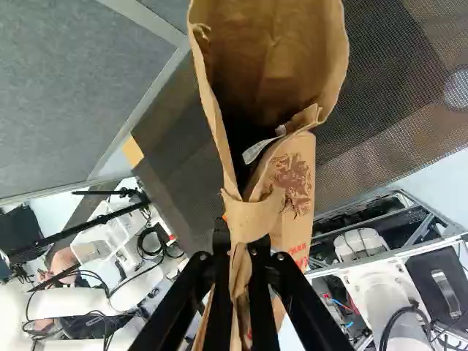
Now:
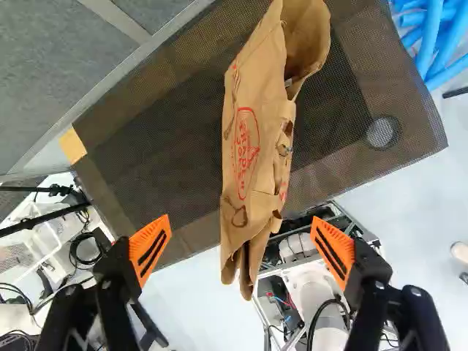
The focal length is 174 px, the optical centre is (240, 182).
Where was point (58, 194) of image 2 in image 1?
[126, 195]
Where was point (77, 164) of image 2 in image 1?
[138, 167]
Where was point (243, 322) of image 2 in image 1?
hidden
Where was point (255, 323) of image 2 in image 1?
hidden
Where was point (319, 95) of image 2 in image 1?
[373, 54]
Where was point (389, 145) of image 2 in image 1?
out of view
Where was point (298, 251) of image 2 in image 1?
[359, 249]
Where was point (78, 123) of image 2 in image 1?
[135, 131]
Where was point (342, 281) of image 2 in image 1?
moved
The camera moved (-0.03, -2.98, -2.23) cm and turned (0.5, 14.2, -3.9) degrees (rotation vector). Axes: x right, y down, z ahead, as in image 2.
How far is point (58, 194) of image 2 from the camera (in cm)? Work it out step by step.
Same point in image 1: (126, 195)
Lens distortion: small
With the camera's turn undone = (126, 195) rotated by (-0.5, -14.2, 3.9) degrees = (50, 188)
Shift in x = 50 - 58 = -8 px, too small to triangulate
Depth by eye ≈ 93.8 cm
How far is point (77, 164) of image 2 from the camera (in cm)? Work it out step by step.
Same point in image 1: (138, 167)
Lens distortion: small
With the camera's turn undone = (138, 167) rotated by (-0.5, -14.2, 3.9) degrees = (70, 156)
Shift in y = 156 - 164 = -8 px, too small to triangulate
Depth by eye ≈ 64.9 cm
